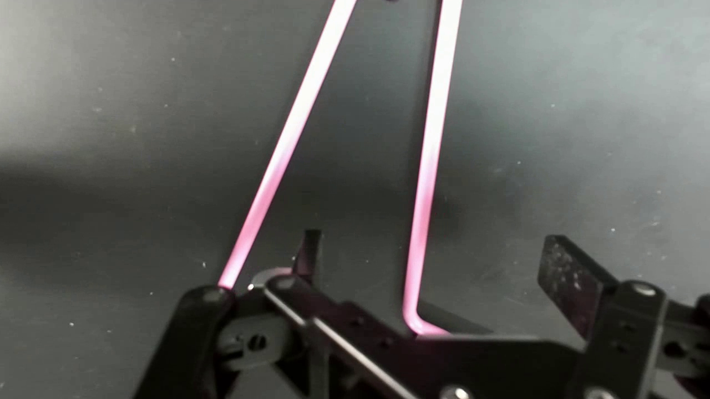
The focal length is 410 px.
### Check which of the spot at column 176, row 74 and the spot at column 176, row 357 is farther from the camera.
The spot at column 176, row 74

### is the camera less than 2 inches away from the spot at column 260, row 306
Nope

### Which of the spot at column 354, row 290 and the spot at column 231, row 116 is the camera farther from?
The spot at column 354, row 290

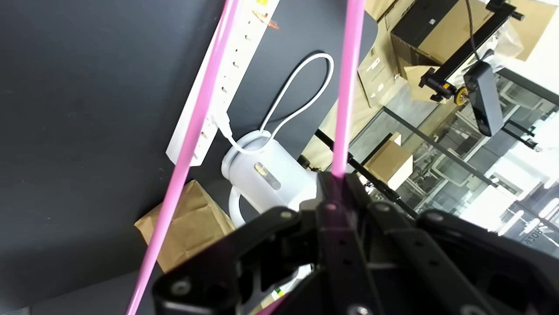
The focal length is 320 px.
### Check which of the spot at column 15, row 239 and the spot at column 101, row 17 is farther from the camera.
The spot at column 15, row 239

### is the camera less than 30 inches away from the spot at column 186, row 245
Yep

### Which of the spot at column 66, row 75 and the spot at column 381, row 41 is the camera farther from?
The spot at column 381, row 41

